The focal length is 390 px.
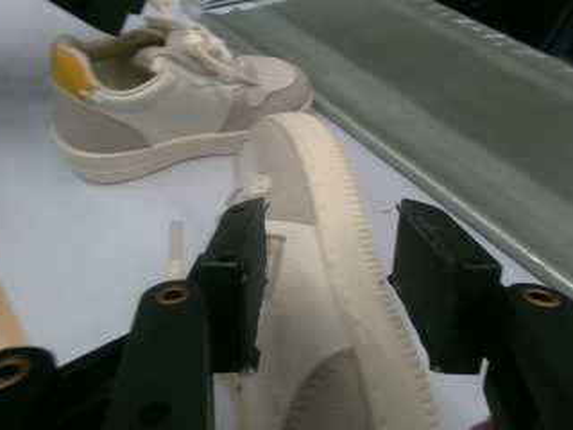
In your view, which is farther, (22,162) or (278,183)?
(22,162)

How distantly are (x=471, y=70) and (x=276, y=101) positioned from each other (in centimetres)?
22.6

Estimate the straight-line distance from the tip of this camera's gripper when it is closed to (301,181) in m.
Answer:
0.02

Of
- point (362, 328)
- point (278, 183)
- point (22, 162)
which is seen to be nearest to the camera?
point (362, 328)

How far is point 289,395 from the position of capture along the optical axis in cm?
8.9

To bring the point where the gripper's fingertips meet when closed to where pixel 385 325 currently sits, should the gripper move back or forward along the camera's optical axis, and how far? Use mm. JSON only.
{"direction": "back", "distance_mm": 22}

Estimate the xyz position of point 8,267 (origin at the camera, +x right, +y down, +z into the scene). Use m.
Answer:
(-0.132, 0.025, 0.185)

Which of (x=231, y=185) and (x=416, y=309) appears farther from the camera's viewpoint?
(x=231, y=185)

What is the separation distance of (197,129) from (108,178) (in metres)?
0.06

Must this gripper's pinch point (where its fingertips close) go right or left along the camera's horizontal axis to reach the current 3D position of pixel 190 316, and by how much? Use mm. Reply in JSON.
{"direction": "left", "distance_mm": 27}

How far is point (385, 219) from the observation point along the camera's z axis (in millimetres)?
232

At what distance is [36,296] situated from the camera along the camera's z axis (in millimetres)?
178

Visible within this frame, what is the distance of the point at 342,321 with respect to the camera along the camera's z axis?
0.292 feet

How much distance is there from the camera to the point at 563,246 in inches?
9.02

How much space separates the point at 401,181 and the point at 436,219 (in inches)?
6.70

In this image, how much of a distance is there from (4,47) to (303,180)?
0.31m

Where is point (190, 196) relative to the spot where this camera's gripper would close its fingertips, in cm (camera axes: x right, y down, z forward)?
(-6.6, -1.7, 11.6)

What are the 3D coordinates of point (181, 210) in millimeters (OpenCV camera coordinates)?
(-59, -3, 220)

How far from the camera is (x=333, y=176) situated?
0.13 m

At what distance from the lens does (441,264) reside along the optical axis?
7.9cm

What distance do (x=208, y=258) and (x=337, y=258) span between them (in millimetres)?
37

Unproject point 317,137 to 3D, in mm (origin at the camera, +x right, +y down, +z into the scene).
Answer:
(12, -29, 144)

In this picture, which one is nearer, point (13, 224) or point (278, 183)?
point (278, 183)

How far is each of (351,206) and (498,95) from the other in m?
0.29

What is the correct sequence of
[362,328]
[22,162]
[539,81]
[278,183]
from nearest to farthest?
1. [362,328]
2. [278,183]
3. [22,162]
4. [539,81]

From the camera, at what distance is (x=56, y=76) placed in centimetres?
19.3

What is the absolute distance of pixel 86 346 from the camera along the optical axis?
0.544 ft
